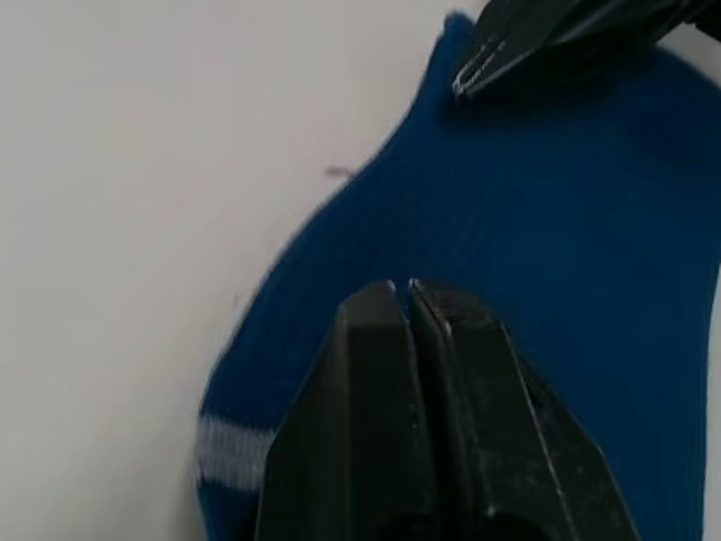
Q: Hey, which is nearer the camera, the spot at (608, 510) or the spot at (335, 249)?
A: The spot at (608, 510).
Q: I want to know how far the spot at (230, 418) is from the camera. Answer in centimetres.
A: 10.8 centimeters.
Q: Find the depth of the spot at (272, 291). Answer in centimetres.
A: 12.3 centimeters.
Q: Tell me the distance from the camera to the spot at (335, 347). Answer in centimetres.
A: 7.5 centimeters.
